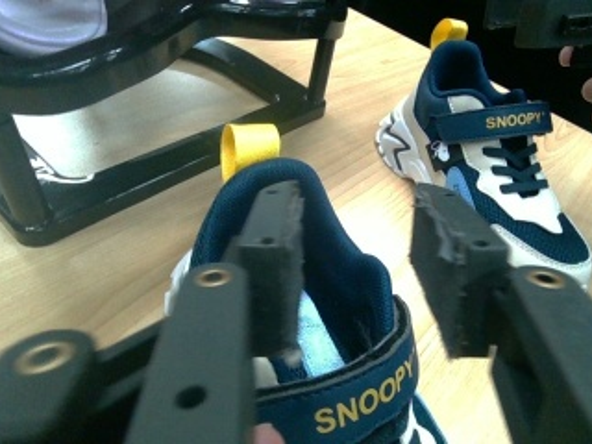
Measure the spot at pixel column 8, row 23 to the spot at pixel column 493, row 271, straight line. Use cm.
around 21.0 cm
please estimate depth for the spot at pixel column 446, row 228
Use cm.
around 8.7 cm
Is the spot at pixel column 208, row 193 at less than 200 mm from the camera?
no
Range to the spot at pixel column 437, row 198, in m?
around 0.104 m
